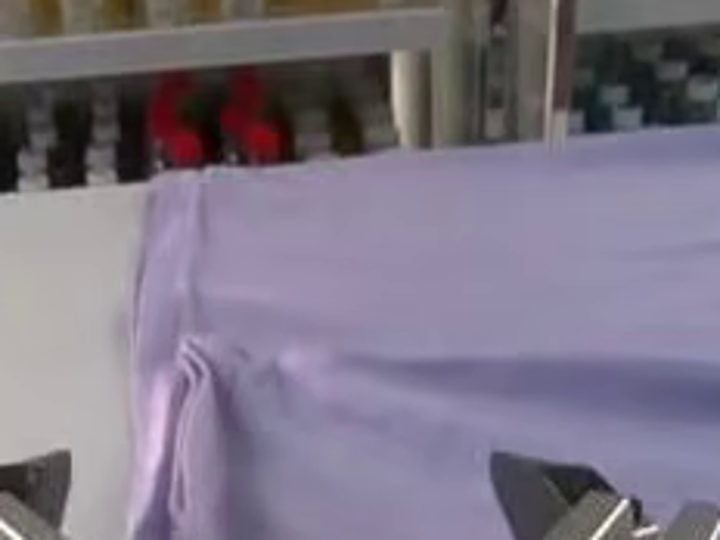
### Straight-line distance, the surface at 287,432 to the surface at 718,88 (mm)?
935 mm

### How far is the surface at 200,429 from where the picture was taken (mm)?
292 mm

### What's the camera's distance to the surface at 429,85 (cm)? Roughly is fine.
110 cm

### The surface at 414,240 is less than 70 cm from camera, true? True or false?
True

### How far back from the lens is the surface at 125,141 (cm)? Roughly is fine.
107 cm

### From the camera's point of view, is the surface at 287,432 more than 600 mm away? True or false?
False

